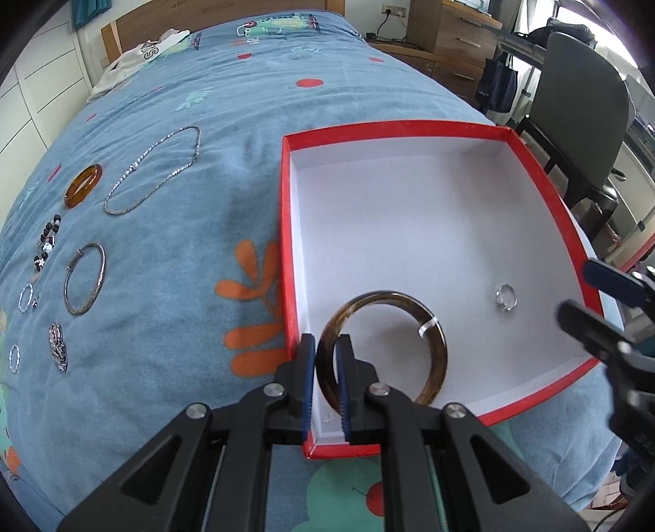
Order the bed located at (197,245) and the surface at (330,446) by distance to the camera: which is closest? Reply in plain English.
Of the bed located at (197,245) and the surface at (330,446), the shallower in depth is the surface at (330,446).
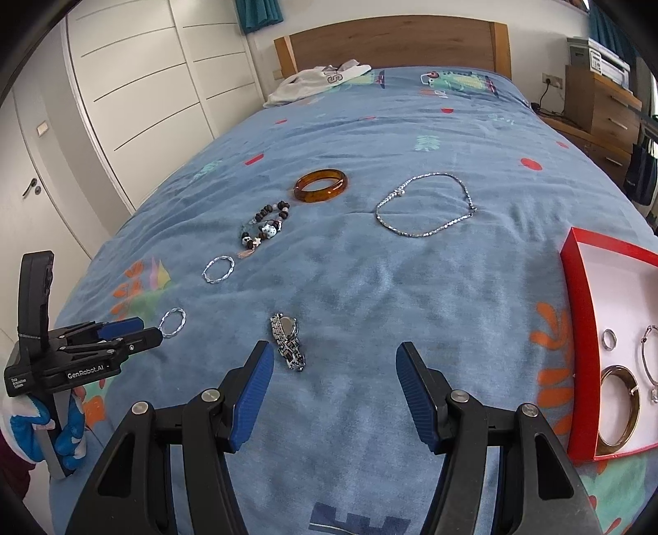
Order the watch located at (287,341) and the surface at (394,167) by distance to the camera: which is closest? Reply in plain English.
Of the watch located at (287,341) and the surface at (394,167), the shallower in depth is the watch located at (287,341).
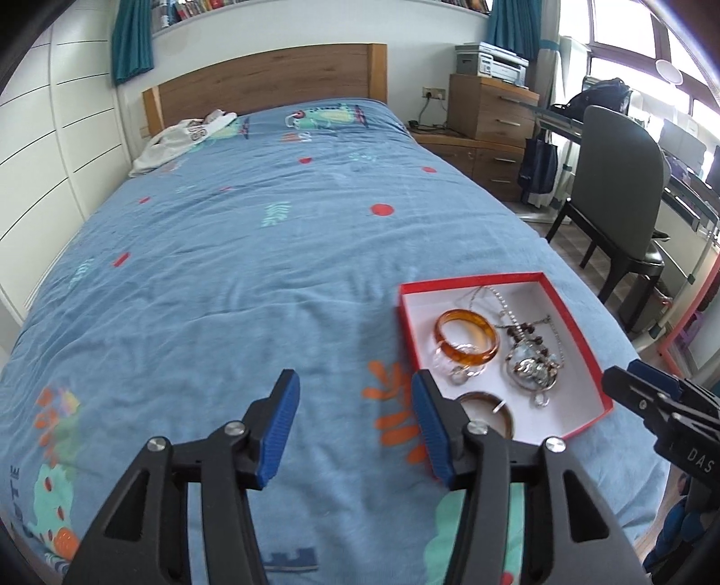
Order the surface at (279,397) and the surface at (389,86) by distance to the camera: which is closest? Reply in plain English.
Of the surface at (279,397) and the surface at (389,86), the shallower in depth is the surface at (279,397).
